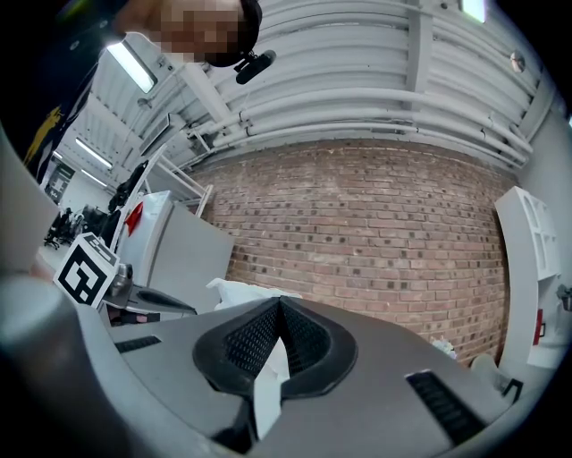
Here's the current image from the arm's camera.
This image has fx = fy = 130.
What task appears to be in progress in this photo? A gripper appears to be handling a piece of white, cloth-like material.
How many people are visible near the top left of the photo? There is one person visible near the top left.
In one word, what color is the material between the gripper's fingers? White
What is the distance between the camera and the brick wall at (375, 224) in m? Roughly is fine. 0.77 m
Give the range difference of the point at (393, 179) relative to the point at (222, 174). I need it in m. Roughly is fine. -0.59 m
